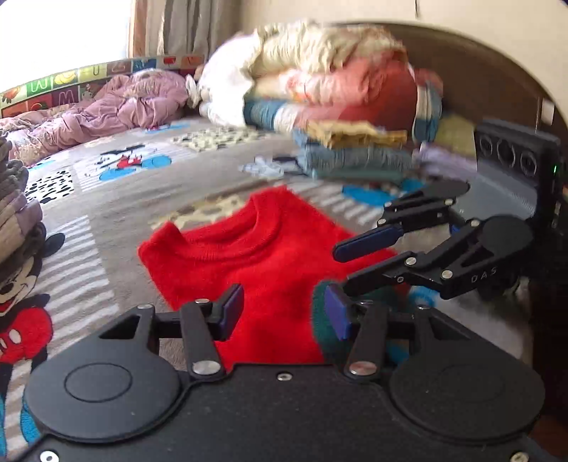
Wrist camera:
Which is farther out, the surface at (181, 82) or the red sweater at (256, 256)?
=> surface at (181, 82)
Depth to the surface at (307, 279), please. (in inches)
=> 7.5
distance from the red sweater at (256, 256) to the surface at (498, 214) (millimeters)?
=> 192
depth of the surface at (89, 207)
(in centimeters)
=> 35.3
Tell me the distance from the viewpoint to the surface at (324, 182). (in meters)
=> 0.432
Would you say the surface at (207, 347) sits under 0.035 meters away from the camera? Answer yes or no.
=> No.
